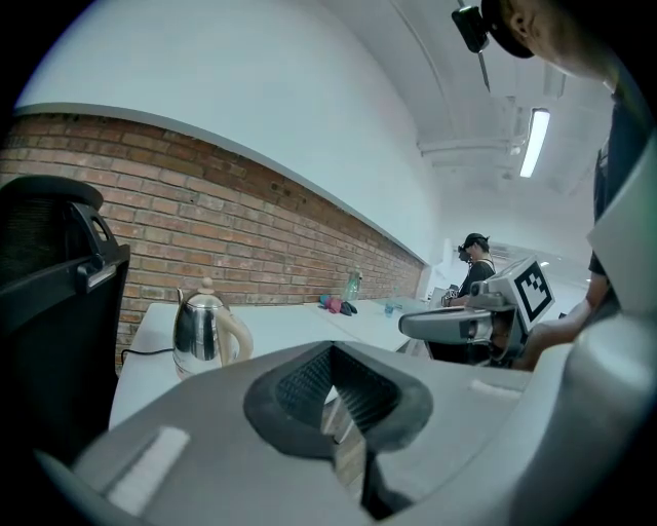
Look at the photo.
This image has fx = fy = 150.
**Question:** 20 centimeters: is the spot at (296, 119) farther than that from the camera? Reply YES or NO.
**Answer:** YES

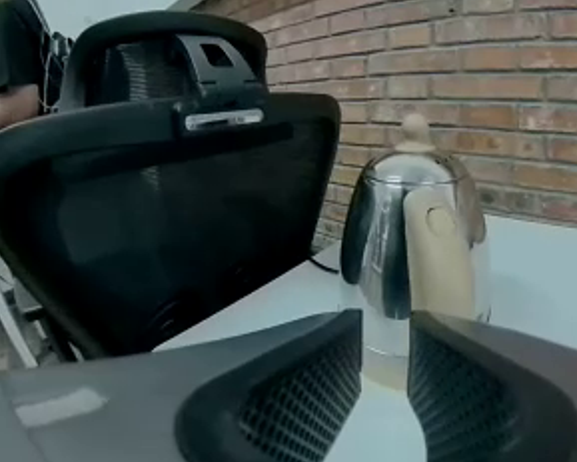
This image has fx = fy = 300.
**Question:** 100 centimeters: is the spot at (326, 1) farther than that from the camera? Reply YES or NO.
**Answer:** NO

